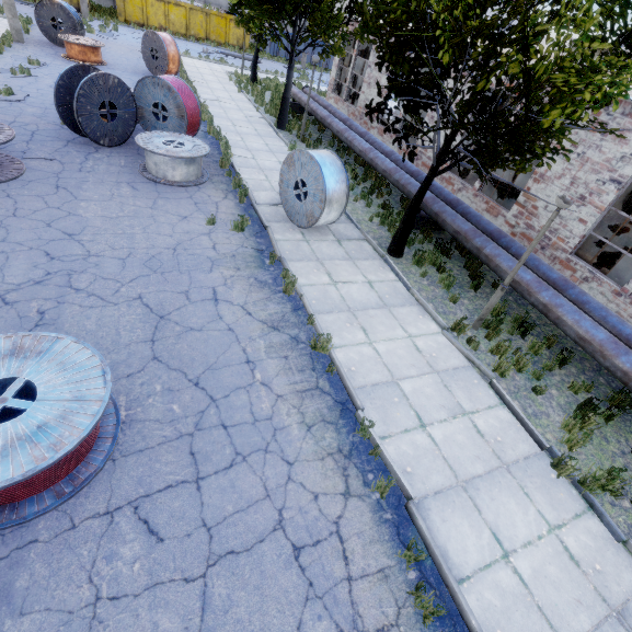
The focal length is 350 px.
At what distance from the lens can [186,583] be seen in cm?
379

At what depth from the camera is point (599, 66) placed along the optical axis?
5122 mm

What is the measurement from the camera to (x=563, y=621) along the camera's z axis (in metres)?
4.27

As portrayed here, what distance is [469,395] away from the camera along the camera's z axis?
22.2 feet

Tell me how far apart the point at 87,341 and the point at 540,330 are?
10.2 metres

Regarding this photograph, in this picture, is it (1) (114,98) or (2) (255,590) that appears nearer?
(2) (255,590)

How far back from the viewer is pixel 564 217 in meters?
10.6

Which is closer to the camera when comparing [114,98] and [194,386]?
[194,386]

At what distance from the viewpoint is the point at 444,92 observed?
7.58m

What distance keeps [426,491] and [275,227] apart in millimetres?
7629

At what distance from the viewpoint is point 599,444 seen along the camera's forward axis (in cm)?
658

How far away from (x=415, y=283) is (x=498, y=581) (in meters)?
6.63

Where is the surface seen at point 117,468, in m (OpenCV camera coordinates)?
(-2.50, 1.92, 4.48)

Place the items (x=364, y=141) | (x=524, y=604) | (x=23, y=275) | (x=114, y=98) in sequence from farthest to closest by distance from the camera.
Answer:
(x=364, y=141) > (x=114, y=98) > (x=23, y=275) > (x=524, y=604)

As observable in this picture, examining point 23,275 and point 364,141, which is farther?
point 364,141

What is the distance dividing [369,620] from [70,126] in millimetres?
14280

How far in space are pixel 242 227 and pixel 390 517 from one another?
7.48 metres

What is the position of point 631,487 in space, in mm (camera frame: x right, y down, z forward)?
(5468, 2976, 5986)

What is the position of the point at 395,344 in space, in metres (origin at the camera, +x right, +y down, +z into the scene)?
(1.70, 0.60, 7.43)

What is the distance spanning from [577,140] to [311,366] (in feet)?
34.3

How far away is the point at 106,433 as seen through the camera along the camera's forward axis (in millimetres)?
4717

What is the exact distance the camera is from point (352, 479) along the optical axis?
16.5 feet

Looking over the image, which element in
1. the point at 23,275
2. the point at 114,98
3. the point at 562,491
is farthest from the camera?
the point at 114,98
